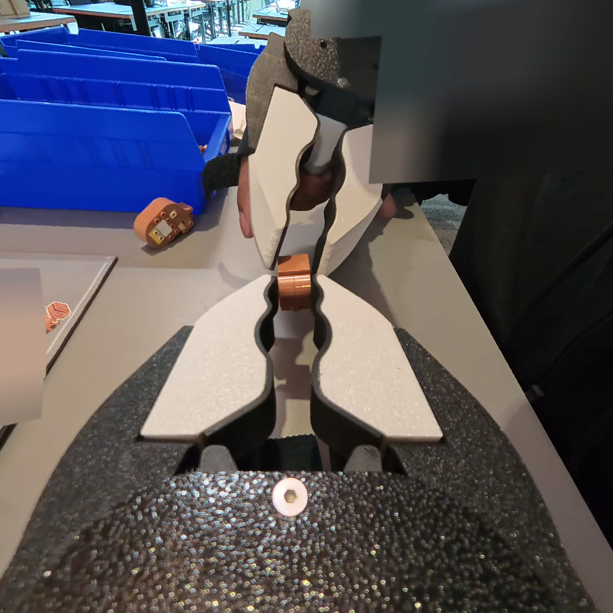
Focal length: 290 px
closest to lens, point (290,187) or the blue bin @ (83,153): point (290,187)
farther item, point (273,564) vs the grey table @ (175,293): the grey table @ (175,293)
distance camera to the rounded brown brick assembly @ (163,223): 26 cm
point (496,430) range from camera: 7 cm
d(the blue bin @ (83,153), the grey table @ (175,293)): 16 cm
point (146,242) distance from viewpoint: 26 cm
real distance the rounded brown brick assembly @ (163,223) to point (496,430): 28 cm
